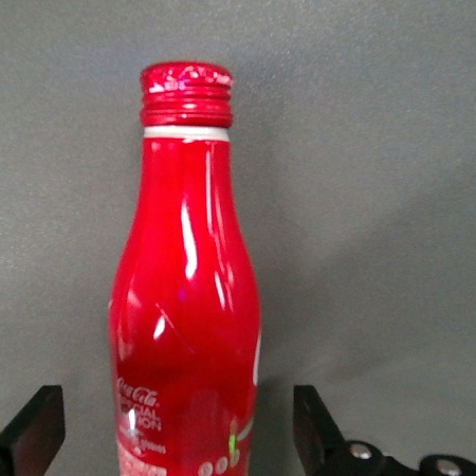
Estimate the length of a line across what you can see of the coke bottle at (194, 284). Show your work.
Real size ~ 4.3 cm
Opposite edges: (113, 284), (256, 284)
Size in the image = 256 - 113 = 143 px
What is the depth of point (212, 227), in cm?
11.5
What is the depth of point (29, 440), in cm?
11.5
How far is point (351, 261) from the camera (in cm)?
15.8
